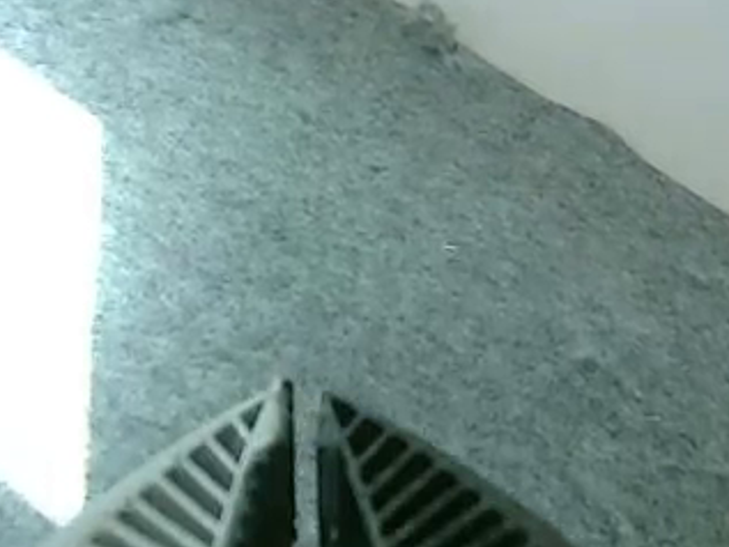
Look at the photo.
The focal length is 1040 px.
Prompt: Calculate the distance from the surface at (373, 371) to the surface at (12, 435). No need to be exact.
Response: approx. 12cm

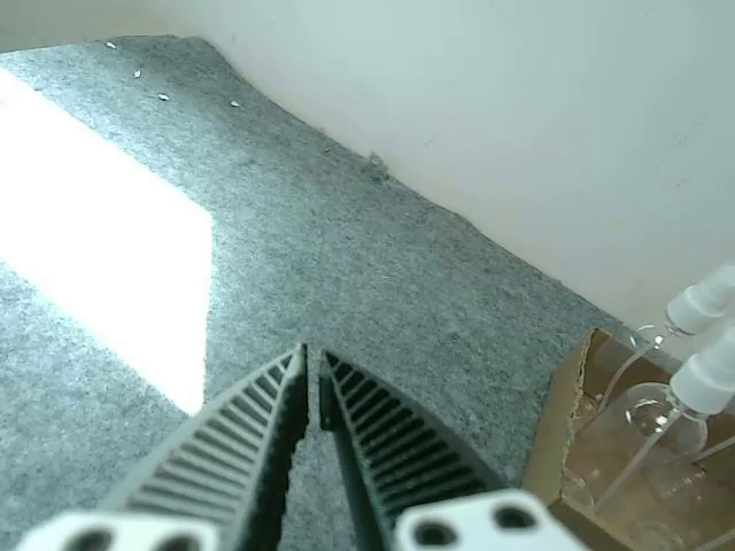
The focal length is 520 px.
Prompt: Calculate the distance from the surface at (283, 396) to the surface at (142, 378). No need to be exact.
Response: approx. 19cm

